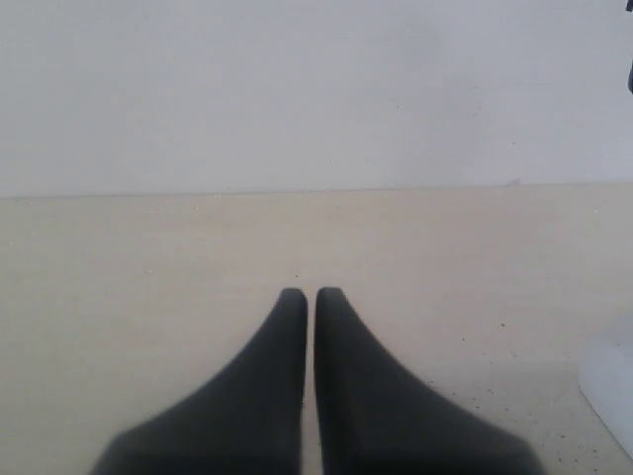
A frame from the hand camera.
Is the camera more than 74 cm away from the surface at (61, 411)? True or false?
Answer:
false
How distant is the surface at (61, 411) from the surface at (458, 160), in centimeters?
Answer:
About 56.7 cm, straight-line.
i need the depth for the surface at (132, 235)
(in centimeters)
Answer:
Somewhere near 59.7 cm.
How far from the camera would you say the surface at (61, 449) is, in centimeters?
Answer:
It's 32.8 cm away.
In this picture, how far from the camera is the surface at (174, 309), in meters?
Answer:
I'd estimate 0.464 m.
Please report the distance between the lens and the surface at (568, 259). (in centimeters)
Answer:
It's about 54.1 cm away.
